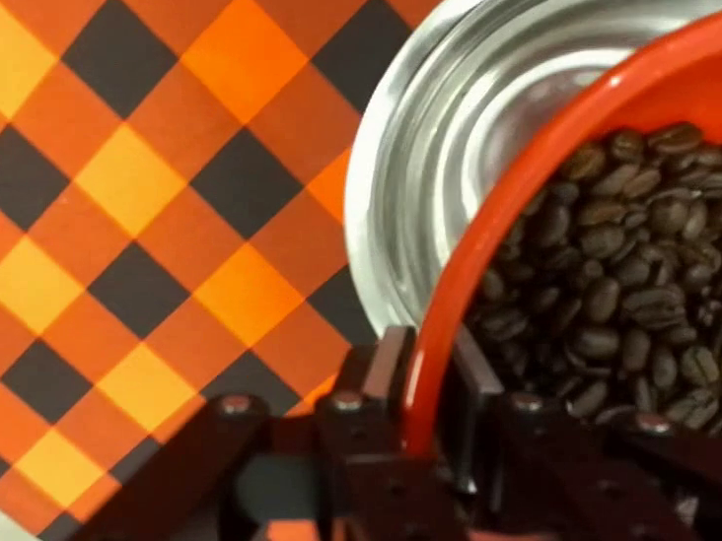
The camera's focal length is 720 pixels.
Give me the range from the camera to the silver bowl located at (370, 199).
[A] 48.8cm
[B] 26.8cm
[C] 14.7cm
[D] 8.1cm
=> B
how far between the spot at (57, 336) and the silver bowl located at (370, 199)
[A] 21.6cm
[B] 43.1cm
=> A
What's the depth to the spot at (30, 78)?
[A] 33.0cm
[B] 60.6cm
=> A
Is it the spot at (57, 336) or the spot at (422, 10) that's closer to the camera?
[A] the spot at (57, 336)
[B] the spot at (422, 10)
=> B
